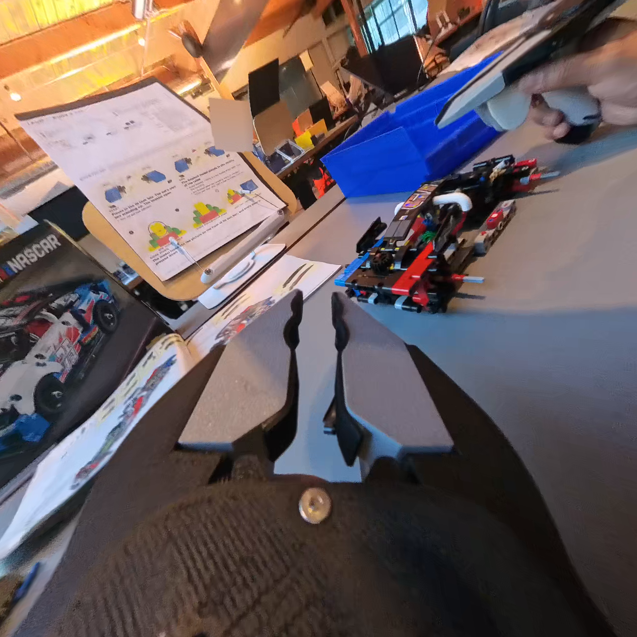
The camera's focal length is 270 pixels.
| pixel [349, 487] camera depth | 5.2 centimetres |
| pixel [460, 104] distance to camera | 28.0 centimetres |
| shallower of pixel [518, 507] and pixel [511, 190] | pixel [518, 507] |
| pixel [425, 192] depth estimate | 24.8 centimetres |
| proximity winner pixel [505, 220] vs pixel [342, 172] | pixel [505, 220] |
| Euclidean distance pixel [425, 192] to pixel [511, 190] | 12.2 centimetres |
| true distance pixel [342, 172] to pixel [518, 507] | 63.3 centimetres |
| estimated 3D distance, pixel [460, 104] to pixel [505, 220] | 13.3 centimetres |
